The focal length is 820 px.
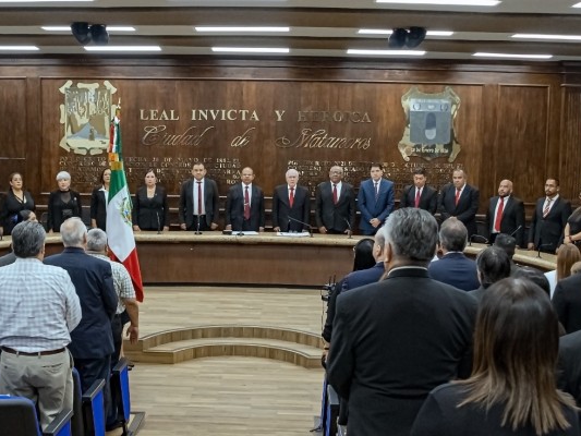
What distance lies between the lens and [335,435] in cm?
436

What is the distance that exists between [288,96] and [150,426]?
7075 millimetres

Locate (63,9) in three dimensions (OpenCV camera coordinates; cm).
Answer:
(-225, -207, 801)

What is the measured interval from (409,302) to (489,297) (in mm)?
764

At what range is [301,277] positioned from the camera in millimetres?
10037

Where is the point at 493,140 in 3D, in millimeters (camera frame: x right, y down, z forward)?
(2917, -1124, 11952)

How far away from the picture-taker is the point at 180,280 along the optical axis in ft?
33.0

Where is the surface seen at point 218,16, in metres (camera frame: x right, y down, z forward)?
(-0.73, -2.05, 8.29)

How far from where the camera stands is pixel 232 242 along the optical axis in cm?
992

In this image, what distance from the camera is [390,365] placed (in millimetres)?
2652

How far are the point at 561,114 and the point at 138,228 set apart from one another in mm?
6211

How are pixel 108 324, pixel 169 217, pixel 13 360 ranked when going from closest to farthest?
pixel 13 360
pixel 108 324
pixel 169 217

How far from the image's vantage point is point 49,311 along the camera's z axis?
4024 mm

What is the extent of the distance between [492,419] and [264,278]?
8313 millimetres

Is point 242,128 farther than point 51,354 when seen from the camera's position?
Yes

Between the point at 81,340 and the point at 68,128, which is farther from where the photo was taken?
the point at 68,128

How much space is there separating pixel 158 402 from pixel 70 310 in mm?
2281

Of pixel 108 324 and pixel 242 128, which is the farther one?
pixel 242 128

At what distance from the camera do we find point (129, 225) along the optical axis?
672 cm

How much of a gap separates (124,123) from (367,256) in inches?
312

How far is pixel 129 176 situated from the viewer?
1182 cm

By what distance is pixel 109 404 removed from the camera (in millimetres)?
5200

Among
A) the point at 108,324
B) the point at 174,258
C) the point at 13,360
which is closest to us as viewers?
the point at 13,360
